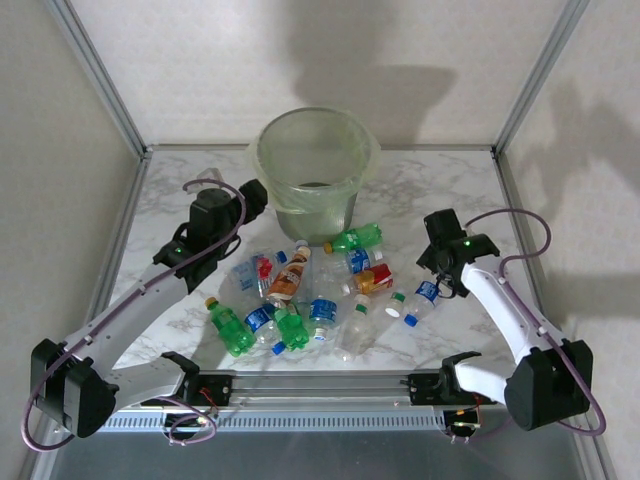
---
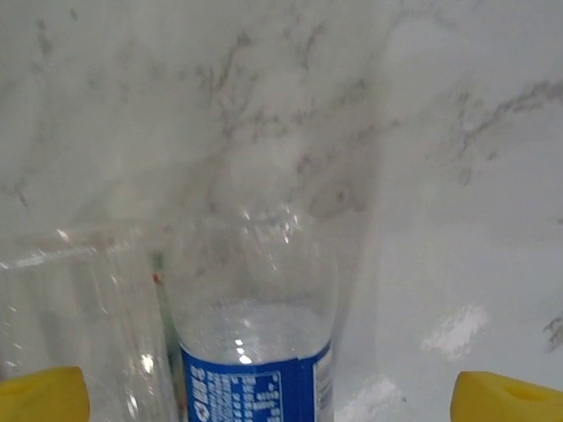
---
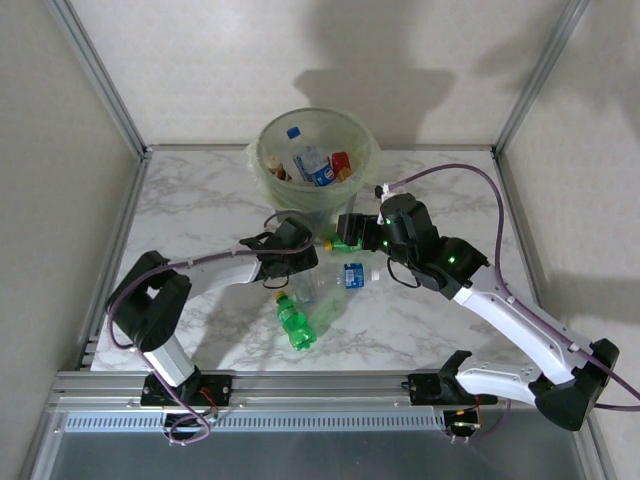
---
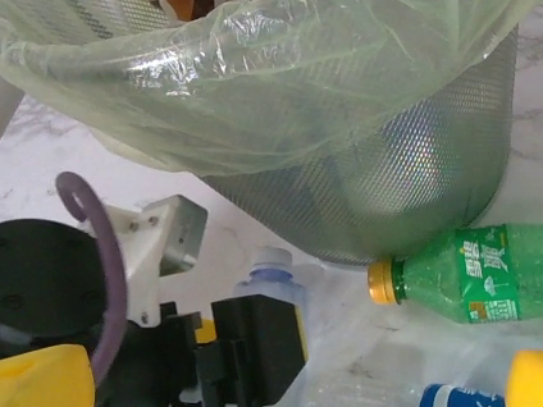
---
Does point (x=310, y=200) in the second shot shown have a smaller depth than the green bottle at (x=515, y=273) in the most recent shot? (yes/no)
Yes
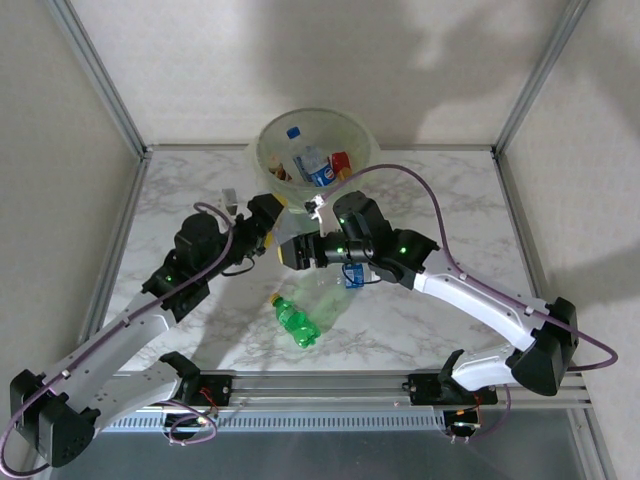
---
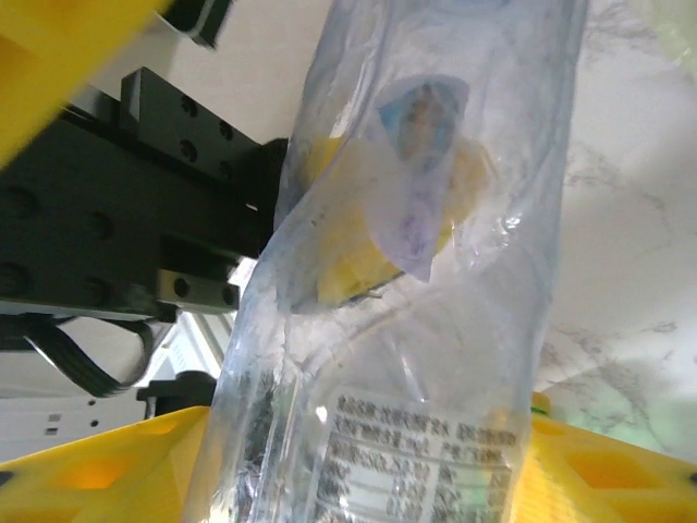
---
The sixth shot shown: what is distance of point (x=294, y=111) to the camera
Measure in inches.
25.3 in
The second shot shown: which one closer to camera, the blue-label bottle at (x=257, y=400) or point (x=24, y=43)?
The blue-label bottle at (x=257, y=400)
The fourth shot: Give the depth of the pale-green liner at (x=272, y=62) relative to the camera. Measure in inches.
5.6 in
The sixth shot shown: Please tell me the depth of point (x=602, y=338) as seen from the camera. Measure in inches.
12.2 in
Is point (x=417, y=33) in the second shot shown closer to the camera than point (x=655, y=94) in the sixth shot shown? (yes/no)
Yes
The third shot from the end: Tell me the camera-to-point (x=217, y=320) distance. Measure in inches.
11.3 in
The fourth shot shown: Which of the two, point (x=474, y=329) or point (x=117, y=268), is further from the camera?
Point (x=474, y=329)
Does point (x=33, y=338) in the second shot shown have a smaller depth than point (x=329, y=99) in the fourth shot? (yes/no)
No
